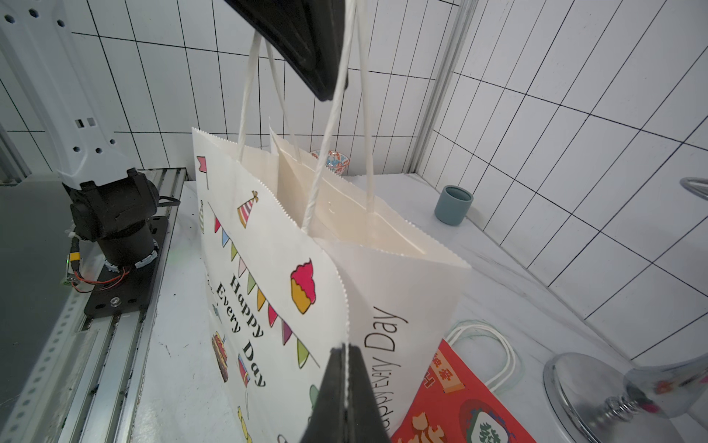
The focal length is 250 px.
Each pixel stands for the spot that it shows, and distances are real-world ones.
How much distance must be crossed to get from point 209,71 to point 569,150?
76.0 cm

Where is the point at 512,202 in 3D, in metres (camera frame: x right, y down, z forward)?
(0.404, -0.042, 0.594)

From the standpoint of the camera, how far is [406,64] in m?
0.68

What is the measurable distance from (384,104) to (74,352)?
0.77 m

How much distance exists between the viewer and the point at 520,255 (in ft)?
1.92

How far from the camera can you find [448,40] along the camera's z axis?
2.246ft

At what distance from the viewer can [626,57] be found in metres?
0.40

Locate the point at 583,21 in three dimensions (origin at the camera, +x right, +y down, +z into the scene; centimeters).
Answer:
(43.5, -33.8, 44.9)

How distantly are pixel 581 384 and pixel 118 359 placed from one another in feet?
1.99

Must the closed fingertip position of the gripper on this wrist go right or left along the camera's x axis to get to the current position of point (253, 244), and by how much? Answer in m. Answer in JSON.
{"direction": "left", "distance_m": 0.057}

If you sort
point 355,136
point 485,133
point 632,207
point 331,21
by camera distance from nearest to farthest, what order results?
1. point 331,21
2. point 632,207
3. point 485,133
4. point 355,136

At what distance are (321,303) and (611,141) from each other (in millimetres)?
593

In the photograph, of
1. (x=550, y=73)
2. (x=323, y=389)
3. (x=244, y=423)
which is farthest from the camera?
(x=550, y=73)

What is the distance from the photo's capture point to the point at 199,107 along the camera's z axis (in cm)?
57.5

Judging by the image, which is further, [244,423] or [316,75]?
[244,423]

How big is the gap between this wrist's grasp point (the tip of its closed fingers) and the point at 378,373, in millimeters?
51

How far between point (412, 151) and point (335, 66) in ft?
2.59

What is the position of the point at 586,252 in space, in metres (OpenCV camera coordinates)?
(0.464, 0.055, 0.472)

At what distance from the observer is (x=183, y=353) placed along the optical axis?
1.028 ft

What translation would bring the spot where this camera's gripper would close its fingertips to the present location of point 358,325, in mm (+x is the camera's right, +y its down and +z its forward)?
(6, -5, 21)

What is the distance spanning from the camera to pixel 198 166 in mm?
190

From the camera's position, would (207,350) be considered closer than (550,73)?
Yes

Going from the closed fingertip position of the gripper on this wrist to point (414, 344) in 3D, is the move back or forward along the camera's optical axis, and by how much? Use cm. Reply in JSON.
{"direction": "forward", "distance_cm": 4.2}

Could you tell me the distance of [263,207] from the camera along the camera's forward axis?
138 millimetres

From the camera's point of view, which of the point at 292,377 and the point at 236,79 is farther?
the point at 236,79

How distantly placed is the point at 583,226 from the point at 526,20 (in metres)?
0.42

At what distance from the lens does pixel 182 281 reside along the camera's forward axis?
39.0 cm
